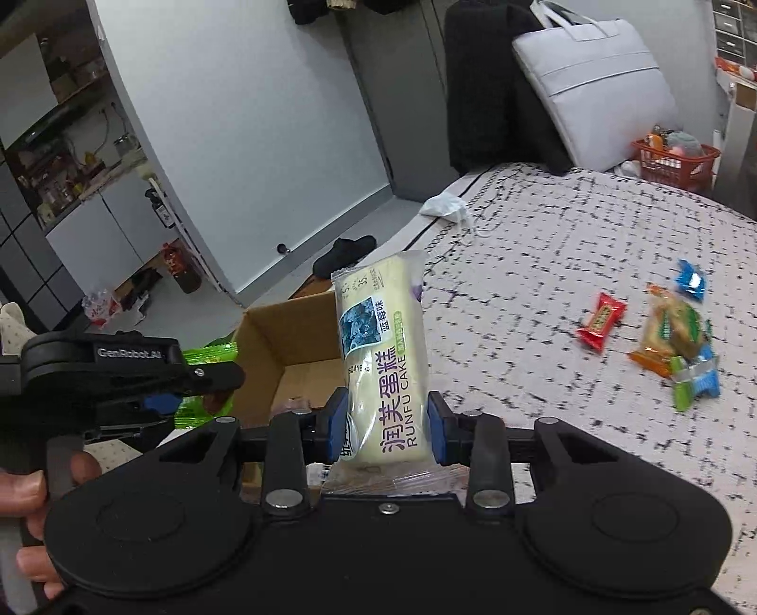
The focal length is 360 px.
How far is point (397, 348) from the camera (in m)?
0.15
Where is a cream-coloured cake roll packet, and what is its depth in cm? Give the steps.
Pixel: (381, 364)
Endpoints: (343, 360), (427, 356)
Span in pixels = √((427 − 343)² + (360 − 356)²) = 84 px
Actual span ≈ 3.7 cm
Depth = focal length × actual span / span in pixels = 360 × 3.7 / 84 = 15.9 cm
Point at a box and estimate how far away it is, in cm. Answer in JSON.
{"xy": [283, 340], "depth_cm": 40.5}
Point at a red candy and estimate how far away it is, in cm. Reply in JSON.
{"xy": [600, 321], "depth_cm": 31.7}
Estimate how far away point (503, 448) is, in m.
0.08
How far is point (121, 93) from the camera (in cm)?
80.1
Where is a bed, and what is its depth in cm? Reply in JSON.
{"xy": [544, 285], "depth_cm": 39.5}
